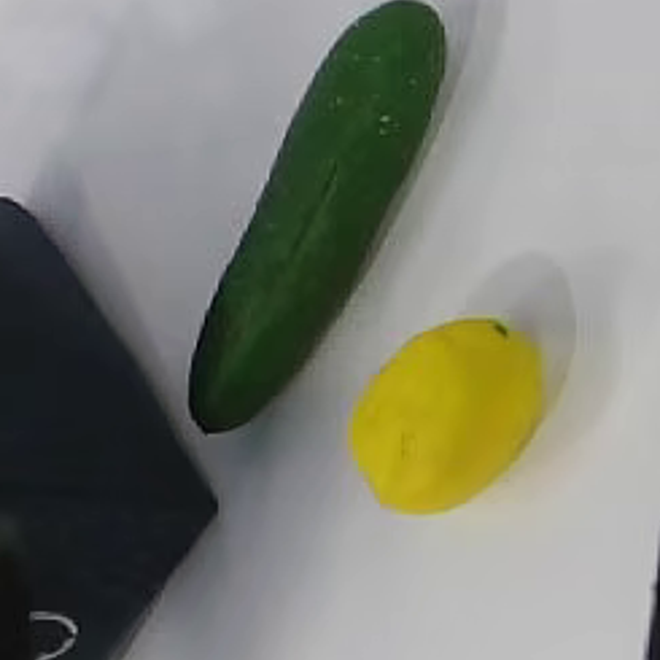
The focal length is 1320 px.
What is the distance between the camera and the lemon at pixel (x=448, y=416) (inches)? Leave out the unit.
14.9
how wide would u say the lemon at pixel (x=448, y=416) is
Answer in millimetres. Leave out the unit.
65
